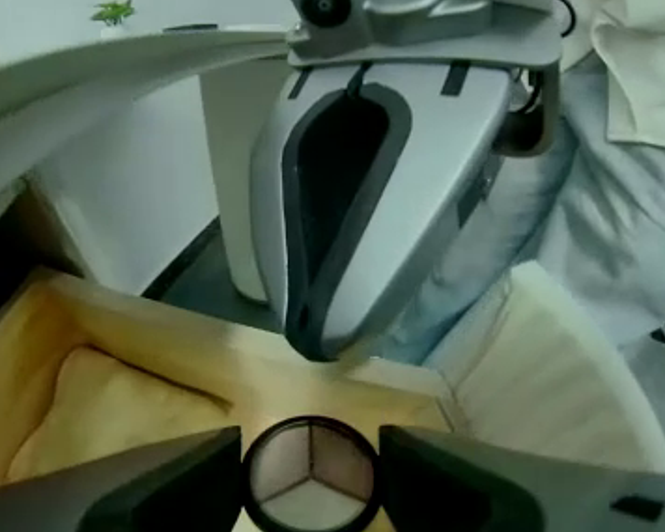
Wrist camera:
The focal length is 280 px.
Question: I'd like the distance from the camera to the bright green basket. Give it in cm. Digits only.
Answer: bright green basket not visible

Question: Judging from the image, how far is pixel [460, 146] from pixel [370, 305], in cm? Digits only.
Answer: 5.8

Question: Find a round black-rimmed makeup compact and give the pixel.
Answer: [311, 504]

